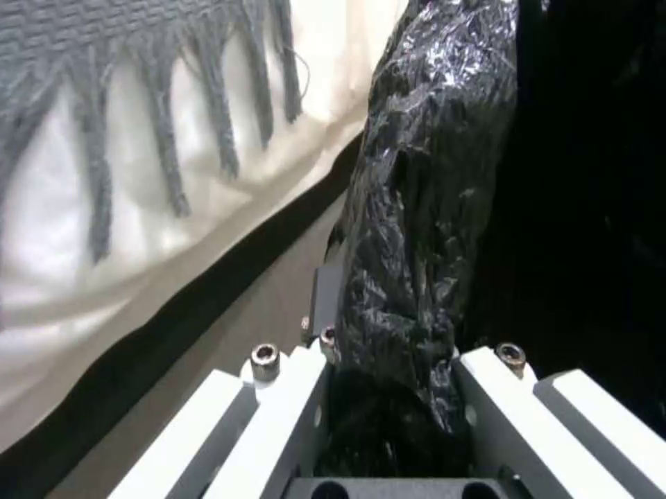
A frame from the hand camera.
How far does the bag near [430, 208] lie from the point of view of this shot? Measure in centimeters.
It's roughly 9.4 centimeters from the lens.
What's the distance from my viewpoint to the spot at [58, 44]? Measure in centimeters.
Maybe 19.7 centimeters.
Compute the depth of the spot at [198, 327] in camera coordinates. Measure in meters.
Approximately 0.379 meters.
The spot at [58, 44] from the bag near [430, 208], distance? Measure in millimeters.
Around 230 millimeters.
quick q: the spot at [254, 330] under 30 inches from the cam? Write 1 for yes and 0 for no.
1
